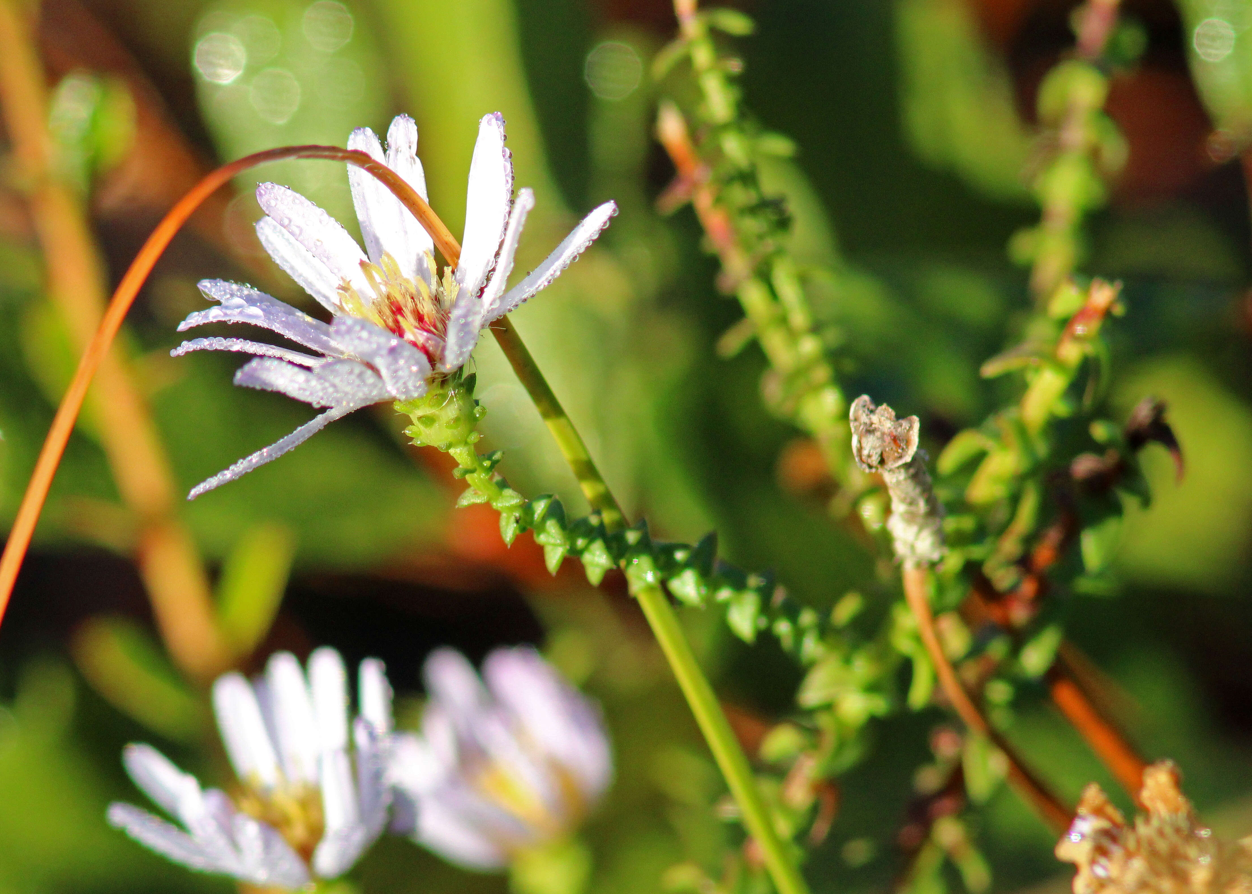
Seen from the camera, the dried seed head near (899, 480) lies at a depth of 2.2in.
